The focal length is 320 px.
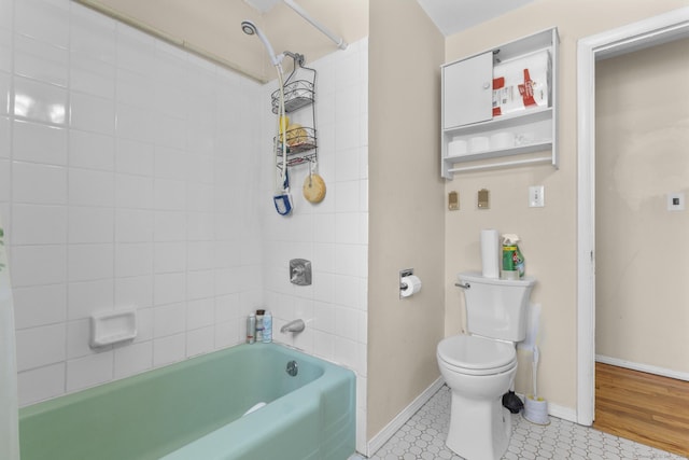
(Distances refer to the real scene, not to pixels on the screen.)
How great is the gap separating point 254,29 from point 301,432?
5.40 feet

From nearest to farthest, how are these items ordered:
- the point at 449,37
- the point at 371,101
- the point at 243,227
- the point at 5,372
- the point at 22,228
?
1. the point at 5,372
2. the point at 22,228
3. the point at 371,101
4. the point at 243,227
5. the point at 449,37

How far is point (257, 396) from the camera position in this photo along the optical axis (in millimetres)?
1708

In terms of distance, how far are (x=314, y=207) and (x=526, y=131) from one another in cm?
132

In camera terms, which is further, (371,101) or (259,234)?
(259,234)

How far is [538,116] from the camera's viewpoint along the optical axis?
1749 mm

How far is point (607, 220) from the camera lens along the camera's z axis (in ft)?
7.95

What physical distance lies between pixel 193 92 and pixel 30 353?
4.15 ft

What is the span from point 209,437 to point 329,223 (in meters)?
0.97

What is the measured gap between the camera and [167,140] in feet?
4.86

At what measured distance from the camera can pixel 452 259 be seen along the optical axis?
211 centimetres

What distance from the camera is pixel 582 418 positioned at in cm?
165

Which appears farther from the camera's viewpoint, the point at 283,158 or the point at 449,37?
the point at 449,37

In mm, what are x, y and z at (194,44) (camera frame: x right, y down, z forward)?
(-741, -913, 1567)

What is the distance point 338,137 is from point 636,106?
2.31 metres

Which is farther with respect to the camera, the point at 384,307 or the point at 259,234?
the point at 259,234

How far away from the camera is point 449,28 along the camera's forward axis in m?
2.07

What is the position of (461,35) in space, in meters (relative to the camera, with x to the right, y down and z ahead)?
(0.77, -1.29, 2.10)

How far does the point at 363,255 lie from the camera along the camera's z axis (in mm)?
1449

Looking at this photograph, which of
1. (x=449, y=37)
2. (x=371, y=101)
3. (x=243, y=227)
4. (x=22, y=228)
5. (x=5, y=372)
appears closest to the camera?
(x=5, y=372)

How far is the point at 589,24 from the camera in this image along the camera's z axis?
1.67 m

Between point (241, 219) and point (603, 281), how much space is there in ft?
8.76

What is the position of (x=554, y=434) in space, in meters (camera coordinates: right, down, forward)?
(1.05, 1.02, 1.58)
